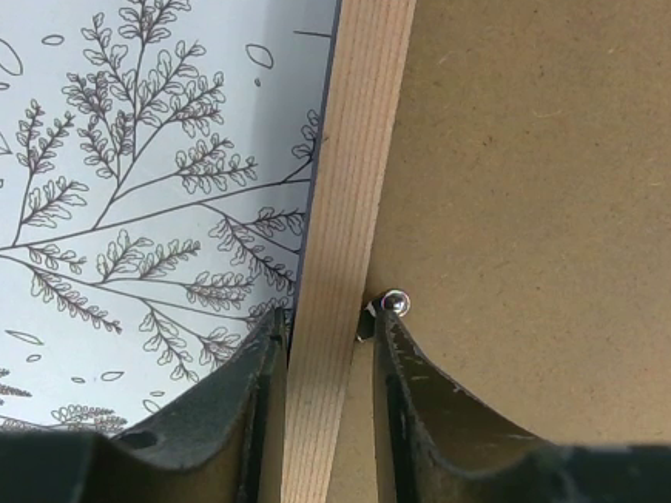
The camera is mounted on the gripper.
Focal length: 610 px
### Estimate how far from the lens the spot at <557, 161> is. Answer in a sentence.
From the look of it, the spot at <557, 161> is 5.8 inches from the camera.

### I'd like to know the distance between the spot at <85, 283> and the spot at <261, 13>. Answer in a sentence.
Measured in 3D, the distance from the spot at <85, 283> to the spot at <261, 13> is 3.1 inches.

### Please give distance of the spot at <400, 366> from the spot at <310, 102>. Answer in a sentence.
The actual distance between the spot at <400, 366> and the spot at <310, 102> is close to 2.7 inches.

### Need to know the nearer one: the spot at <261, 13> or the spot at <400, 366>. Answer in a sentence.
From the camera's viewpoint, the closer of the spot at <261, 13> and the spot at <400, 366> is the spot at <400, 366>.

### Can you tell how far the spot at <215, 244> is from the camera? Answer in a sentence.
The distance between the camera and the spot at <215, 244> comes out to 5.9 inches.

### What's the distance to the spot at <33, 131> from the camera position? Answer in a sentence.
From the lens, the spot at <33, 131> is about 5.5 inches away.

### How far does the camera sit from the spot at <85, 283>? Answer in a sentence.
The range from the camera to the spot at <85, 283> is 6.0 inches.

